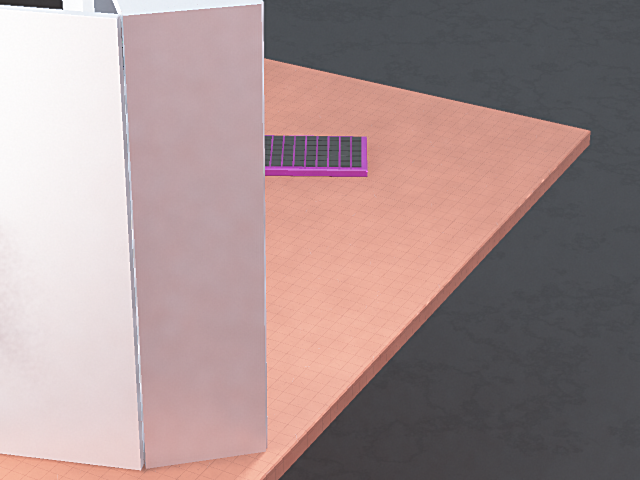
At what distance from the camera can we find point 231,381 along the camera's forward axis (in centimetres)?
210.6

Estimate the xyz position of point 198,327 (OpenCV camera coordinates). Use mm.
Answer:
(-145, 104, 2057)

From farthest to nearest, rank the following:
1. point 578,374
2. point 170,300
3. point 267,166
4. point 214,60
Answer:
point 578,374
point 267,166
point 170,300
point 214,60

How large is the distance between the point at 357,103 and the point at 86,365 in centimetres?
115.3

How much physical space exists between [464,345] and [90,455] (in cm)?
157.5

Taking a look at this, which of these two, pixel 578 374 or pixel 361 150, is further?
pixel 578 374

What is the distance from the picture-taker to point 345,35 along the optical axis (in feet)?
16.63

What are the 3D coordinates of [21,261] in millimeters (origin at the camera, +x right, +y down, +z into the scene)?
(-348, 25, 2013)

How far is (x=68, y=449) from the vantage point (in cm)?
213.4

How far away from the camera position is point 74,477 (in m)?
2.12

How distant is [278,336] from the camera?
240.8cm

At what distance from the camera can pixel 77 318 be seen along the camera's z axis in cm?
203.7

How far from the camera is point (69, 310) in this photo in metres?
2.03

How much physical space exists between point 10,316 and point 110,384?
0.14 m

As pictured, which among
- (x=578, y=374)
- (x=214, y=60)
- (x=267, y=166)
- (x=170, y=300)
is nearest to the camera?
(x=214, y=60)

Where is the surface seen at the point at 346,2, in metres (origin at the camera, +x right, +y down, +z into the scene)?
(0.081, -0.730, 5.303)

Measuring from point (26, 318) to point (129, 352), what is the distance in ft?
0.42

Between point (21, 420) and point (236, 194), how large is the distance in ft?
1.35

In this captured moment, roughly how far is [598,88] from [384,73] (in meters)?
0.59

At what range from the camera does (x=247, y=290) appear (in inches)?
80.70

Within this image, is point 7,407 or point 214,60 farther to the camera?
point 7,407

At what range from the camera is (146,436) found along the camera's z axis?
83.22 inches
